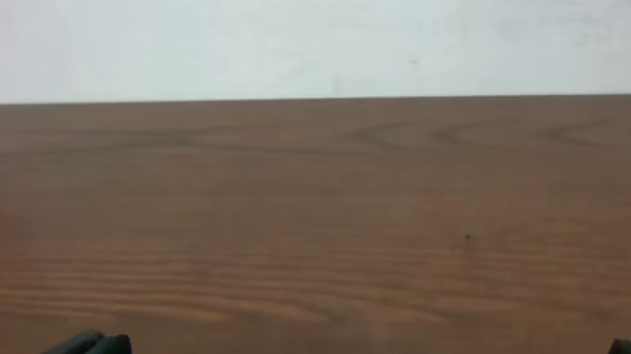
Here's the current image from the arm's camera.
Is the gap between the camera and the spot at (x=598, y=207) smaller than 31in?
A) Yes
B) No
A)
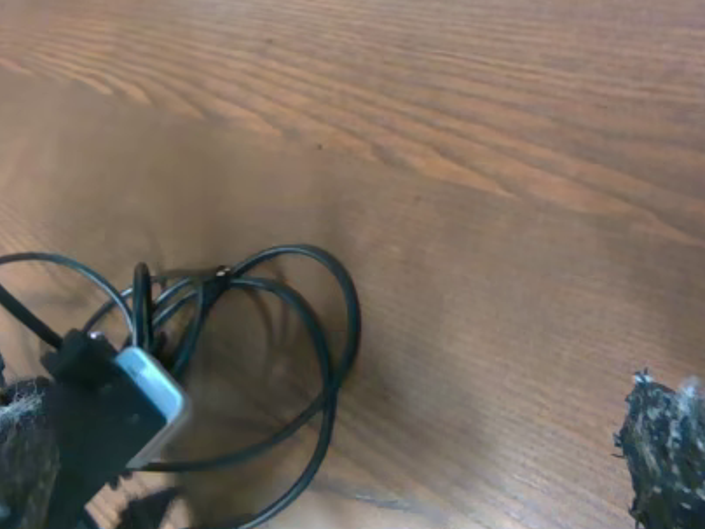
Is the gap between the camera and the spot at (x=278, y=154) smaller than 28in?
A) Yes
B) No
A)
